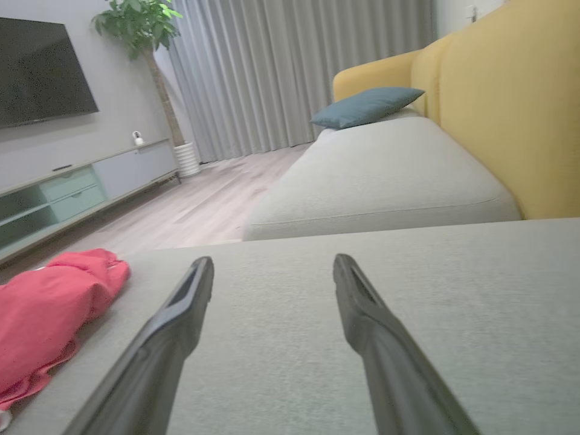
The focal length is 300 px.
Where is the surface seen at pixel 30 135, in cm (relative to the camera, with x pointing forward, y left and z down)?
(212.6, 195.8, -63.0)

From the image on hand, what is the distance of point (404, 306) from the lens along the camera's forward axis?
26.1cm

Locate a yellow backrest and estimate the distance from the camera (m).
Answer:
(547, 115), 0.478 m

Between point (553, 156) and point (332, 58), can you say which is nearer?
point (553, 156)

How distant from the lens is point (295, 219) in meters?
0.65

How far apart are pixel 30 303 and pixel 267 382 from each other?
0.911ft

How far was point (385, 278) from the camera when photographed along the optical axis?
0.30m

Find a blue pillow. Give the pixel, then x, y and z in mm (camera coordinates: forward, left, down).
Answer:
(364, 105), at (1624, -385, -579)

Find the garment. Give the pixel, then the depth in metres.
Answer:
(20, 333), 0.274 metres

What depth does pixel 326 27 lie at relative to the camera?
327.2 cm

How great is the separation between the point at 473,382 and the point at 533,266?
15.2cm

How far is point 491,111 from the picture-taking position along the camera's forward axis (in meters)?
0.72

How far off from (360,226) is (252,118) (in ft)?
11.50

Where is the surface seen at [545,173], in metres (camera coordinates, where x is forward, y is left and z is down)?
(0.503, -0.413, -0.070)

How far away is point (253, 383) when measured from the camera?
219mm

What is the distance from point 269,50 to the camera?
11.402ft

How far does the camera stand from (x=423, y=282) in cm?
28.7

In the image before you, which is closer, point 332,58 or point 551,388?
point 551,388

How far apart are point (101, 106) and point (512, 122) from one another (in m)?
3.20

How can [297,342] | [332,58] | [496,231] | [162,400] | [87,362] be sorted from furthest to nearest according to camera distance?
[332,58] → [496,231] → [87,362] → [297,342] → [162,400]
